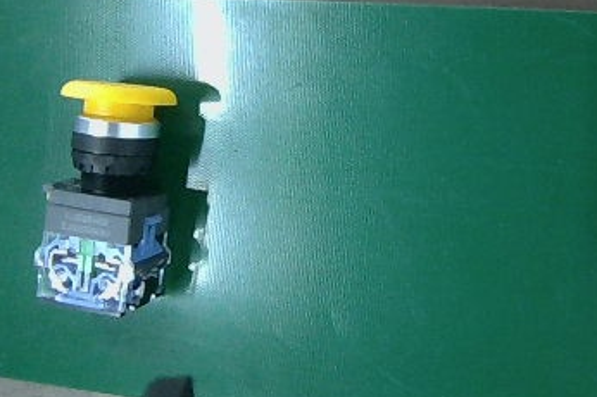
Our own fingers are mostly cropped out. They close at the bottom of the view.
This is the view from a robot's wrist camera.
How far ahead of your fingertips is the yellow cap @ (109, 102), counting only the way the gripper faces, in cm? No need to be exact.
13 cm ahead.

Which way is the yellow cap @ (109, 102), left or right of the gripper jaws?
That's left.

